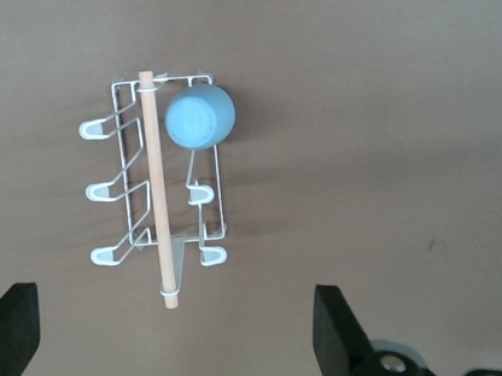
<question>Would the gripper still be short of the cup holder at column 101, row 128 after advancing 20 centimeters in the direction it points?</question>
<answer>yes</answer>
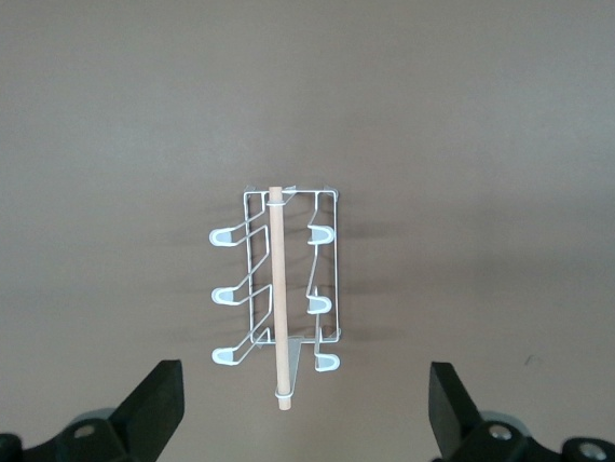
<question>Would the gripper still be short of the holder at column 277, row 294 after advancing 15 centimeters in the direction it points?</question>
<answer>yes</answer>
